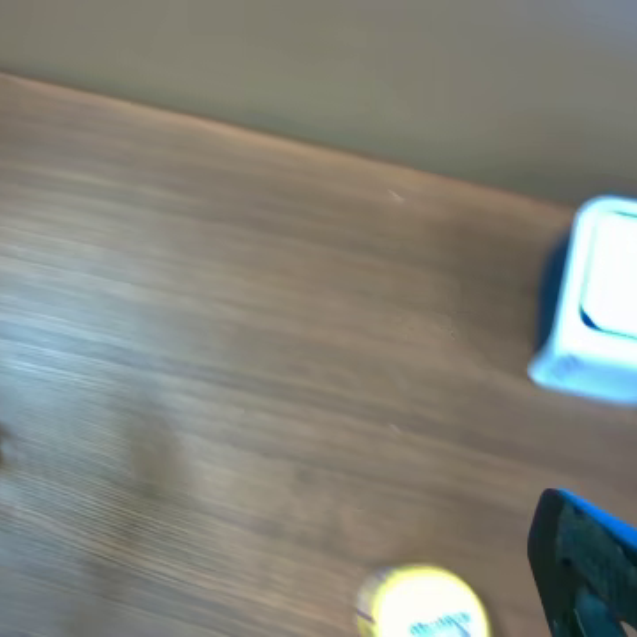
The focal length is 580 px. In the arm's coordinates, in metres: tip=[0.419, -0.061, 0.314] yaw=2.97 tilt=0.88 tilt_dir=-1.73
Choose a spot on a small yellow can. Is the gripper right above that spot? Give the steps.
Small yellow can: pixel (418, 602)
Spot straight below the gripper: (245, 565)
Gap right in the image ≈ 0.092 m
Gap up in the image ≈ -0.019 m
Image right, in the arm's axes = (cos(yaw), sin(yaw)) = (cos(2.97), sin(2.97)) = (-0.985, 0.171)
Image up, in the arm's axes = (-sin(yaw), cos(yaw)) = (-0.171, -0.985)
Move = gap right × image right + gap up × image up = 0.092 × (-0.985, 0.171) + (-0.019) × (-0.171, -0.985) = (-0.087, 0.034) m
New position = tip + move = (0.419, -0.061) + (-0.087, 0.034) = (0.332, -0.027) m
Distance to move = √((-0.087)² + 0.034²) = 0.093 m
Lined up (within 0.02 m)? 0.093 ≥ 0.02, so no
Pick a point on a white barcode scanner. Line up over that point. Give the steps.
White barcode scanner: pixel (627, 280)
Spot straight below the gripper: (245, 565)
Gap right in the image ≈ 0.258 m
Gap up in the image ≈ 0.179 m
Image right, in the arm's axes = (cos(yaw), sin(yaw)) = (cos(2.97), sin(2.97)) = (-0.985, 0.171)
Image up, in the arm's axes = (-sin(yaw), cos(yaw)) = (-0.171, -0.985)
Move = gap right × image right + gap up × image up = 0.258 × (-0.985, 0.171) + 0.179 × (-0.171, -0.985) = (-0.285, -0.132) m
New position = tip + move = (0.419, -0.061) + (-0.285, -0.132) = (0.134, -0.193) m
Distance to move = √((-0.285)² + (-0.132)²) = 0.314 m
Lined up to begin with (within 0.02 m)? 0.314 ≥ 0.02, so no
